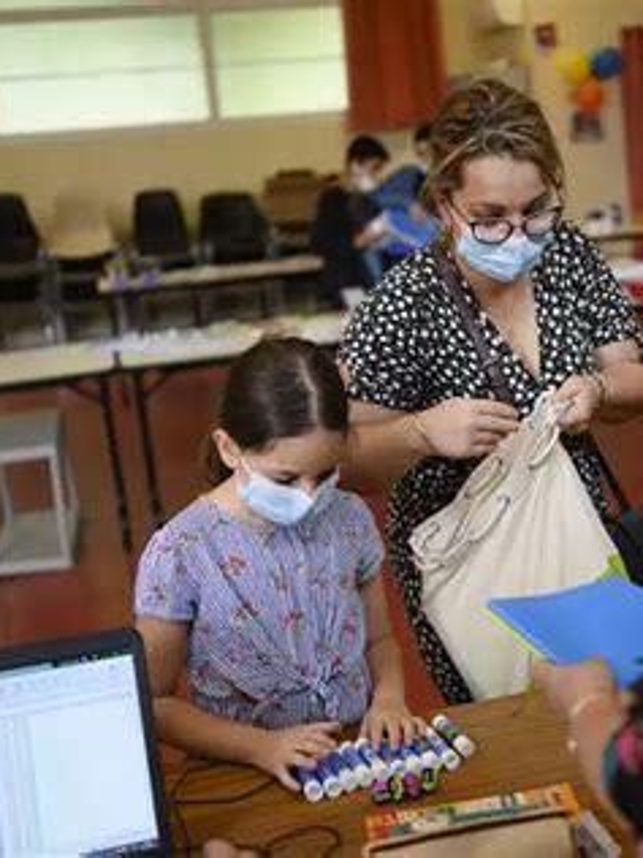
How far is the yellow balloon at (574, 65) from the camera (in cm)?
939.1
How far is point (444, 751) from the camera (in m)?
1.417
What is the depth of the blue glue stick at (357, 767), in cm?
139.6
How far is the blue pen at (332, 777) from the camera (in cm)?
138.2
